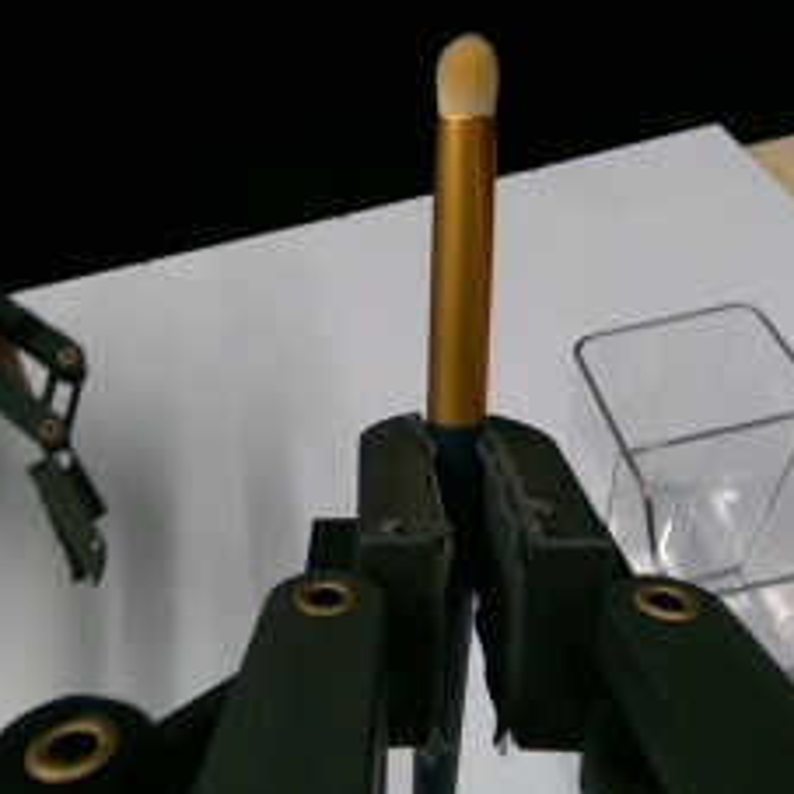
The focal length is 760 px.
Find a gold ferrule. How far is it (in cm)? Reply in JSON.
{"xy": [463, 131], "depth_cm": 8.5}
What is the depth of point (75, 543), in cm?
21.6
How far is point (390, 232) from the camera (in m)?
0.459
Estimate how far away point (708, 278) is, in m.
0.400
